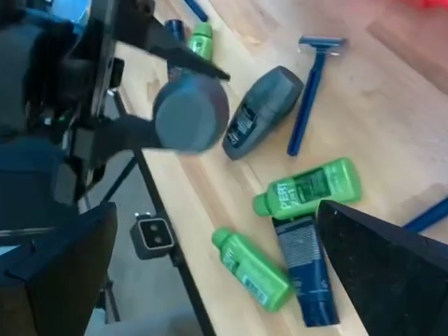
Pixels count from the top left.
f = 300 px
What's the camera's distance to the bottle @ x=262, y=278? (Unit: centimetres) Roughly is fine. Looks like 29 centimetres.
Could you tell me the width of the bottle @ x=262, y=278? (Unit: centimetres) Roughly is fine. Around 3 centimetres, I'd say.
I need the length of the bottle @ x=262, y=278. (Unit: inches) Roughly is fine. Around 4 inches, longest side.
